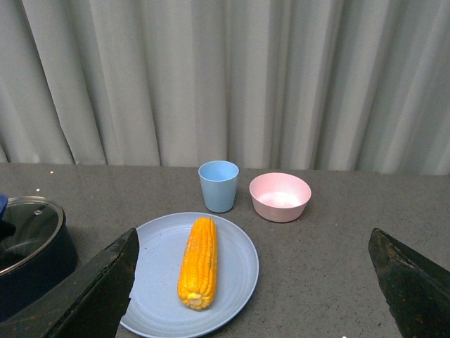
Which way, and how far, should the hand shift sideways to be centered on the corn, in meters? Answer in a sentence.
Centering the tool tip on the corn calls for a sideways translation of 0.045 meters to the left.

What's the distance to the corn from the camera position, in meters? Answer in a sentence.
The depth of the corn is 0.385 meters.

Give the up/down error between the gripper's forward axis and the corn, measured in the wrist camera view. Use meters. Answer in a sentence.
Aligning the fingers with the corn, as seen in the wrist camera, takes a vertical move of 0.230 meters down.

